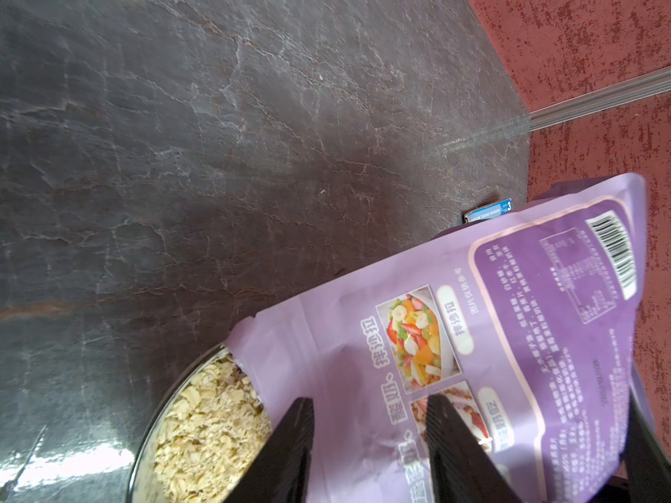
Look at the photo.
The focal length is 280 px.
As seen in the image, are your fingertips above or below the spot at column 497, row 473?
Above.
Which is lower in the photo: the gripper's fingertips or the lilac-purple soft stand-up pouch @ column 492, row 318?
The gripper's fingertips.
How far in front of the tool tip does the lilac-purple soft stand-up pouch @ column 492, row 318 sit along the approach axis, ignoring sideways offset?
41 mm.
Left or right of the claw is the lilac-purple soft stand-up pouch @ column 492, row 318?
Right.
